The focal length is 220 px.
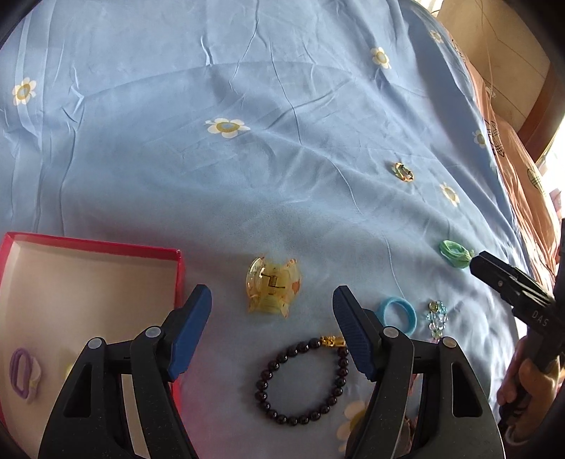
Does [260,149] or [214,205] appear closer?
[214,205]

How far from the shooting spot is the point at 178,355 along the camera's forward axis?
0.208 ft

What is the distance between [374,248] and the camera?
17.1cm

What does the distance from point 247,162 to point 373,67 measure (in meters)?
0.323

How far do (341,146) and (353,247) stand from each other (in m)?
0.138

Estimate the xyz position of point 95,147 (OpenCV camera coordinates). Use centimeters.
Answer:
(-21.4, -9.7, 17.0)

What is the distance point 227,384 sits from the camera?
0.359 ft

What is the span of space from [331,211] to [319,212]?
12 millimetres

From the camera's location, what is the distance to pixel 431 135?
35.4 cm

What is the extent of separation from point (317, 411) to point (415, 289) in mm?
130

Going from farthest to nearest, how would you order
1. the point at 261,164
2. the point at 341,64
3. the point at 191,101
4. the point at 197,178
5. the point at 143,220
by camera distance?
the point at 341,64, the point at 191,101, the point at 261,164, the point at 197,178, the point at 143,220

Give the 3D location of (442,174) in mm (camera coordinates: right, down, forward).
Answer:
(285, -97, 302)

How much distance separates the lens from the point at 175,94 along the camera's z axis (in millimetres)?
214

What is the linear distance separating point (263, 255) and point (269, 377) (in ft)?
0.280

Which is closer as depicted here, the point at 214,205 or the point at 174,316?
the point at 174,316

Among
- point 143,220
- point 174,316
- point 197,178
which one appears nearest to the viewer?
point 174,316

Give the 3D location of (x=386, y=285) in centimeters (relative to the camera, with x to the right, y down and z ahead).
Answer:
(8.7, 4.6, 16.2)

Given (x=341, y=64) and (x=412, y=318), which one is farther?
(x=341, y=64)

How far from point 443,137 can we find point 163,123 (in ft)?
1.749

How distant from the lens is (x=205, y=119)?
8.62 inches

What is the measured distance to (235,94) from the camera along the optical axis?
234mm

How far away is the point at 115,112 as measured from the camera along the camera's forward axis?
0.184 m

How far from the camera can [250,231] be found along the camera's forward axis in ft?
0.516
